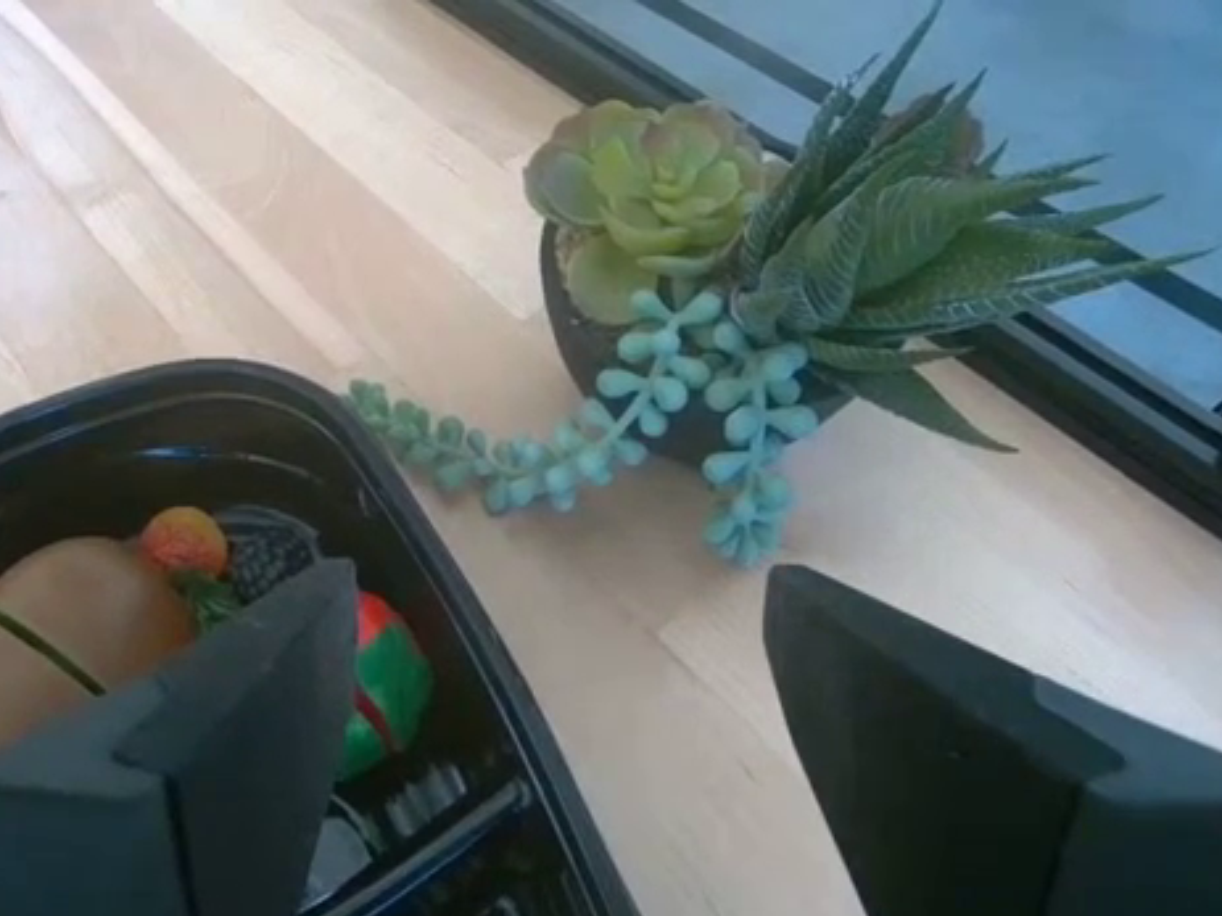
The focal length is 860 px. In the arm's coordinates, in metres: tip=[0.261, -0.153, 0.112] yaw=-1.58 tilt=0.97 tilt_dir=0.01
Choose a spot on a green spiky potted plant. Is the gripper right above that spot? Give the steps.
Green spiky potted plant: pixel (758, 281)
Spot straight below the gripper: (554, 784)
Offset right in the picture ≈ 0.050 m
Offset up in the picture ≈ 0.103 m
Picture right, in the arm's axes = (cos(yaw), sin(yaw)) = (cos(-1.58), sin(-1.58)) = (-0.009, -1.000)
Picture up, in the arm's axes = (-sin(yaw), cos(yaw)) = (1.000, -0.009)
Move = offset right * picture right + offset up * picture up = 0.050 * (-0.009, -1.000) + 0.103 * (1.000, -0.009) = (0.103, -0.051) m
Goal = tip + move = (0.261, -0.153) + (0.103, -0.051) = (0.364, -0.204) m
Distance to move = sqrt(0.103^2 + (-0.051)^2) = 0.115 m
Lined up (within 0.02 m)? 0.115 >= 0.02, so no
